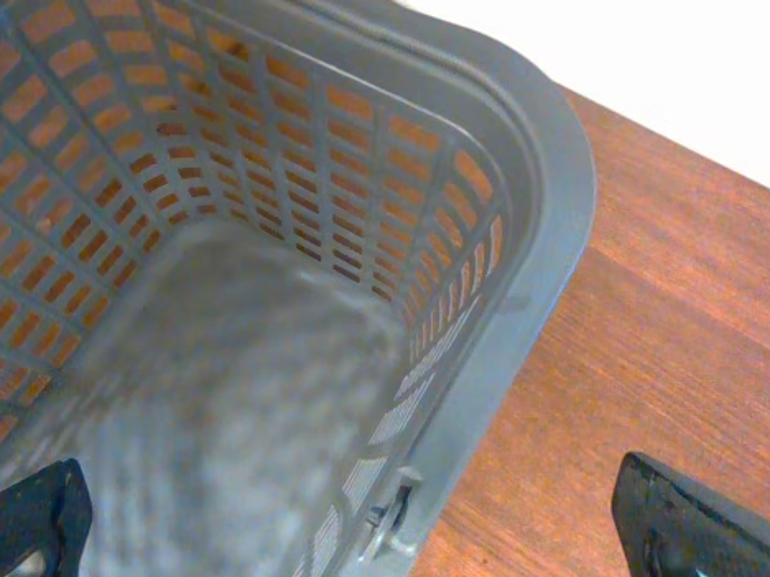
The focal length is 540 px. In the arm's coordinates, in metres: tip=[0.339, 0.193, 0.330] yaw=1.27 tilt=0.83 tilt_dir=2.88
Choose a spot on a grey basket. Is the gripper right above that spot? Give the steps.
Grey basket: pixel (55, 129)
Going straight down, the gripper lands at: (360, 493)
Gap right in the image ~ -0.197 m
Gap up in the image ~ 0.216 m
Image right, in the arm's axes = (cos(yaw), sin(yaw)) = (cos(1.27), sin(1.27)) = (0.296, 0.955)
Image up, in the arm's axes = (-sin(yaw), cos(yaw)) = (-0.955, 0.296)
Move = gap right * image right + gap up * image up = -0.197 * (0.296, 0.955) + 0.216 * (-0.955, 0.296) = (-0.265, -0.124) m
Target = tip + move = (0.339, 0.193) + (-0.265, -0.124) = (0.074, 0.069) m
Length of the move = sqrt((-0.265)**2 + (-0.124)**2) = 0.293 m
Lined up (within 0.02 m)? 0.293 >= 0.02, so no
